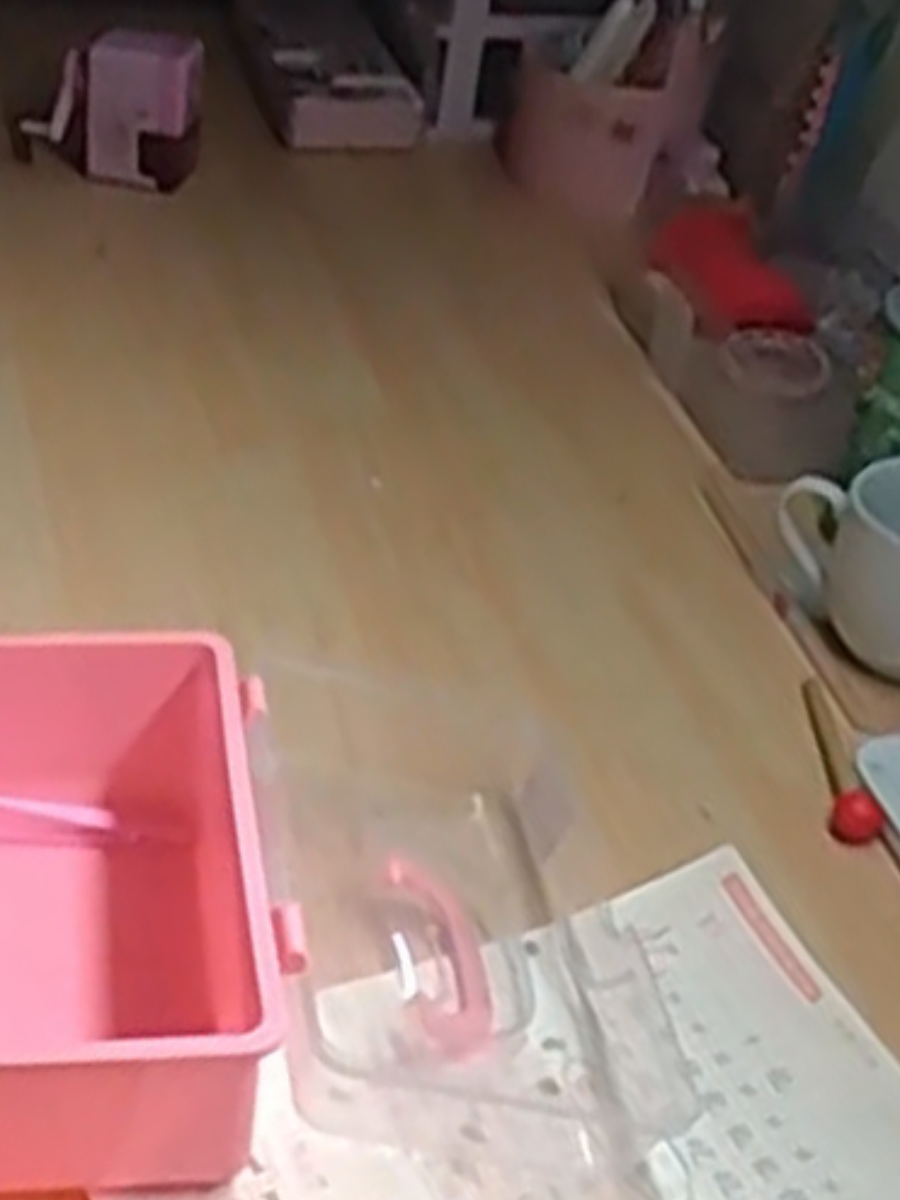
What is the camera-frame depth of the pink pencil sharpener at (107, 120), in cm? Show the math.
Edges: (11, 125), (200, 125)
Real size across the line of sight ≈ 11.3 cm
Apparent size = 200 − 11 = 189 px
Focal length ≈ 1780 px
Distance from the camera = focal length × real size / apparent size = 1780 × 11.3 / 189 = 106.4 cm
